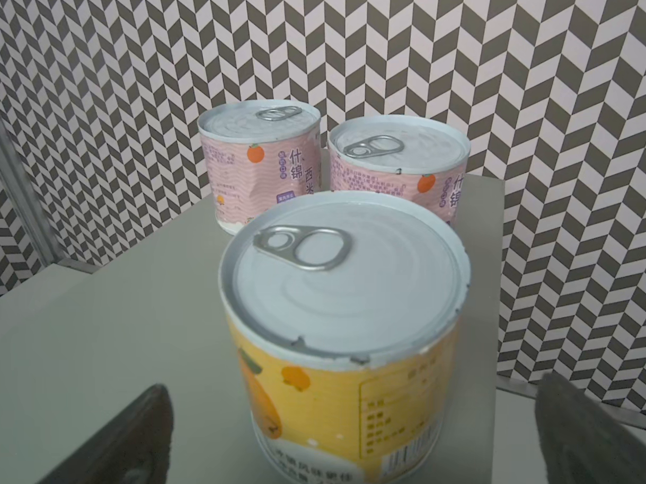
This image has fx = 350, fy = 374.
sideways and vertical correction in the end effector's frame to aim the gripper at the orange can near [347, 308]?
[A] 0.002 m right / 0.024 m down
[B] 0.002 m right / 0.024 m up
B
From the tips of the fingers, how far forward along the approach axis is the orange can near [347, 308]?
0.008 m
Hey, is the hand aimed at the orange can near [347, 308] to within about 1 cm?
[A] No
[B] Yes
A
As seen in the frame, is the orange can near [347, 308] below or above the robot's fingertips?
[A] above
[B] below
A
